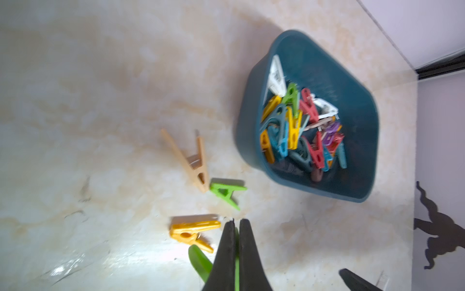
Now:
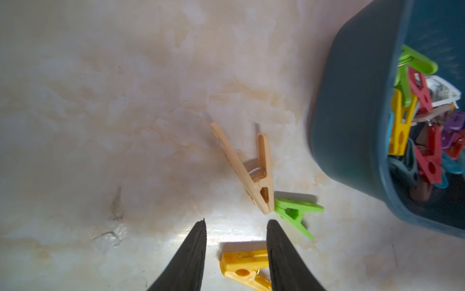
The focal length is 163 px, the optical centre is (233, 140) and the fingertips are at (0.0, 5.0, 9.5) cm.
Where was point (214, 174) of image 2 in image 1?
[164, 166]
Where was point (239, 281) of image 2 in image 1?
[184, 242]
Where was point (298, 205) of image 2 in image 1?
[228, 186]
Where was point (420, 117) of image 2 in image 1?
[312, 125]
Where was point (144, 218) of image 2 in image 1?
[108, 200]
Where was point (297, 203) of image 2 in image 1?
[227, 185]
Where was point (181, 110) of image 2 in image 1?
[138, 120]
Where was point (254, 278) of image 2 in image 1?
[195, 239]
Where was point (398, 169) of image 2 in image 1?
[297, 159]
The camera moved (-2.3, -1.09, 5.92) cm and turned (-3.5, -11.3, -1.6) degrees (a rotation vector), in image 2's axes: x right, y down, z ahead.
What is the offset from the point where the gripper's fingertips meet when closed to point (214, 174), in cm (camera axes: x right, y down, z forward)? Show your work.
Same point in image 1: (164, 166)
Lens distortion: small
With the camera's turn undone = (164, 166) rotated by (3.5, 11.3, 1.6) degrees = (199, 153)
Disparity in y = 153 − 174 = -21 px
Pixels from centre = 153 − 140 = 13 px
Depth = (focal length × move down − pixels from centre × move ahead) / disparity = (163 × (-1.09) − 13 × 5.92) / (-21) = (-177.67 − 76.96) / (-21) = -254.63 / (-21) = 12.1 cm
Right of the camera ≈ -1.4 cm
Down from the camera ≈ 2.3 cm
Offset = (right, down, depth) − fingertips = (-1.4, 2.3, 12.1) − (0.0, 5.0, 9.5) = (-1.4, -2.7, 2.6) cm
Would closing now pinch that exact spot? no
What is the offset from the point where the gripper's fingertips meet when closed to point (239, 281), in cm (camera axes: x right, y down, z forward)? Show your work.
Same point in image 1: (184, 242)
Lens distortion: small
With the camera's turn undone = (184, 242) rotated by (3.5, 11.3, 1.6) degrees = (216, 224)
Disparity in y = 224 − 281 = -57 px
Pixels from centre = 224 − 140 = 84 px
Depth = (focal length × move down − pixels from centre × move ahead) / disparity = (163 × (-1.09) − 84 × 5.92) / (-57) = (-177.67 − 497.28) / (-57) = -674.95 / (-57) = 11.8 cm
Right of the camera ≈ 0.5 cm
Down from the camera ≈ 9.6 cm
Offset = (right, down, depth) − fingertips = (0.5, 9.6, 11.8) − (0.0, 5.0, 9.5) = (0.5, 4.6, 2.3) cm
Would closing now pinch that exact spot? no
